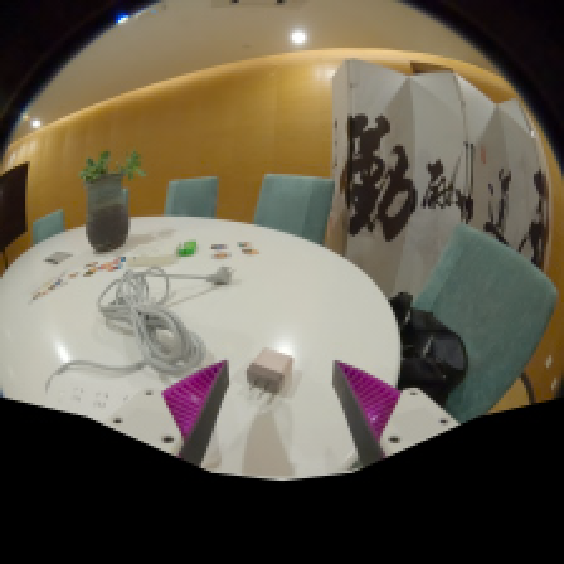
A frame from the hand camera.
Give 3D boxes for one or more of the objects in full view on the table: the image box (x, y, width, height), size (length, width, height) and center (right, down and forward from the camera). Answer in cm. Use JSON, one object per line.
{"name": "beige power adapter", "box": [247, 347, 45, 46], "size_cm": [4.4, 3.7, 2.9], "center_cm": [-1.3, 10.1, 23.8]}

